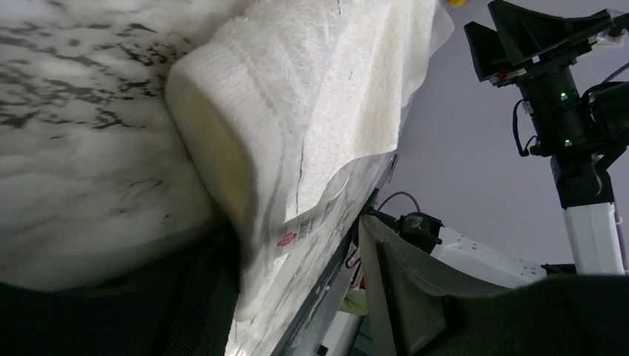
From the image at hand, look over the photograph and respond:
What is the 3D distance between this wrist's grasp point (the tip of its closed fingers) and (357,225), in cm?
47.1

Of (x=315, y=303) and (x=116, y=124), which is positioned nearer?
(x=116, y=124)

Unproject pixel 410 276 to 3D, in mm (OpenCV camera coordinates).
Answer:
(23, 23, 78)

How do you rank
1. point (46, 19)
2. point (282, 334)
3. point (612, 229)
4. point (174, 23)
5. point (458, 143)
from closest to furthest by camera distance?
point (46, 19)
point (174, 23)
point (282, 334)
point (612, 229)
point (458, 143)

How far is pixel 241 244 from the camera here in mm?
124

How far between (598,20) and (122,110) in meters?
0.486

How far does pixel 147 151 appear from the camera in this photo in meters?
0.081

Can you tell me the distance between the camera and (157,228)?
95 mm

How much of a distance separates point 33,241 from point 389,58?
19.7cm

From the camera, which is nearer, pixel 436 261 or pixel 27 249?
pixel 27 249

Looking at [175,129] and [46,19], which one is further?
[175,129]

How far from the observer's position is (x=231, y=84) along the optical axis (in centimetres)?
8.3

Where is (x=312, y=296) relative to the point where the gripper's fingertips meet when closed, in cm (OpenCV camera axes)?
(0.1, 13.9, 29.4)

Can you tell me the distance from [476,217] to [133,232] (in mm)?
944

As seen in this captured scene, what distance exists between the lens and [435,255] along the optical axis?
60.5 cm

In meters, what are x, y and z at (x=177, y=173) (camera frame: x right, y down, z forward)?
(-0.041, -0.002, 0.094)

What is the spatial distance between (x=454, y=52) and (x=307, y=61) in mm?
760

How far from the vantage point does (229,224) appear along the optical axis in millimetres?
128

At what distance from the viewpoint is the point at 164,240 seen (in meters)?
0.100

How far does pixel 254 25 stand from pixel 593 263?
2.022ft

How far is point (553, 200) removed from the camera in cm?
79.9

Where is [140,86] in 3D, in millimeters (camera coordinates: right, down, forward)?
(-40, -22, 72)

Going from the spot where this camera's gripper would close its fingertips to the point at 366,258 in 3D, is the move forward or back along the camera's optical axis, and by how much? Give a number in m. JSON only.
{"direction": "back", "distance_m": 0.019}

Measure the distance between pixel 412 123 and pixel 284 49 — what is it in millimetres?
801

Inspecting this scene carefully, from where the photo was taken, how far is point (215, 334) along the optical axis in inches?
4.02

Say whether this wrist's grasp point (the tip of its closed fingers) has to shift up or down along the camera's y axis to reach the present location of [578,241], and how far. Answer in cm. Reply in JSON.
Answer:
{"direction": "down", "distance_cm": 7.1}

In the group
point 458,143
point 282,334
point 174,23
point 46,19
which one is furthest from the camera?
point 458,143
